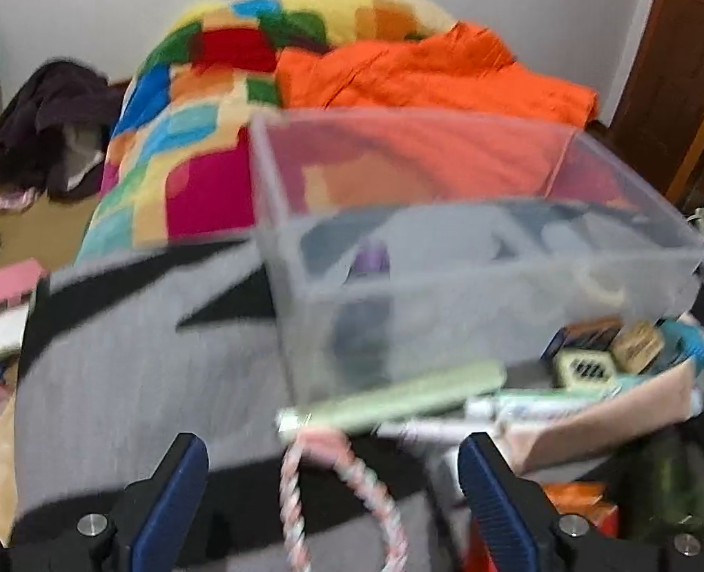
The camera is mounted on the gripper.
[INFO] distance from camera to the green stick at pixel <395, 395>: 17.5cm.
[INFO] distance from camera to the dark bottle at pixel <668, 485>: 11.9cm.
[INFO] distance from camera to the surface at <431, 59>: 58.8cm.
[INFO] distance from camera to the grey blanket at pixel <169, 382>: 17.7cm.
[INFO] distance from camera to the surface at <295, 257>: 13.9cm.
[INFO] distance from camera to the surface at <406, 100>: 54.0cm.
